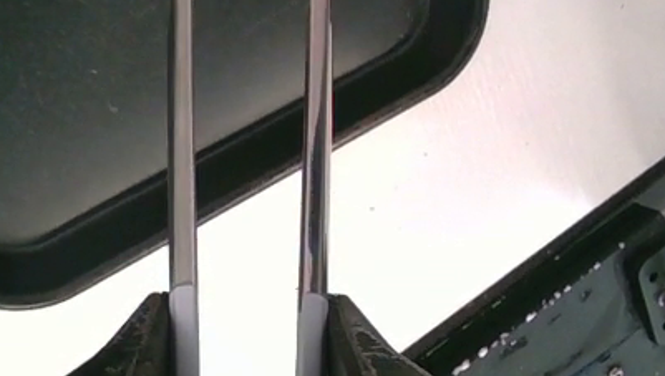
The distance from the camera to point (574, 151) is 38.1 cm.
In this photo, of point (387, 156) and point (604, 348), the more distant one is point (604, 348).
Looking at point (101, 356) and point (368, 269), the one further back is point (368, 269).
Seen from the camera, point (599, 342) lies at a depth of 43.0 cm.
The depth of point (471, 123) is 34.6 cm.
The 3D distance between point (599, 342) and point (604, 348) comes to 0.7 cm.
